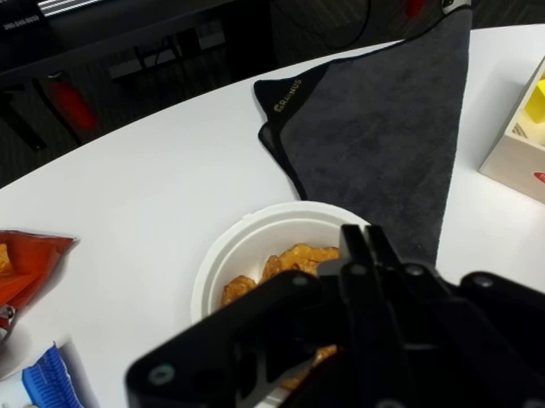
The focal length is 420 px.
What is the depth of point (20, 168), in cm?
135.3
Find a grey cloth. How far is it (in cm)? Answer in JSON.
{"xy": [357, 135], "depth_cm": 41.8}
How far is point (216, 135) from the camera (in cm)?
43.5
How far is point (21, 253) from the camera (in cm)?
35.3
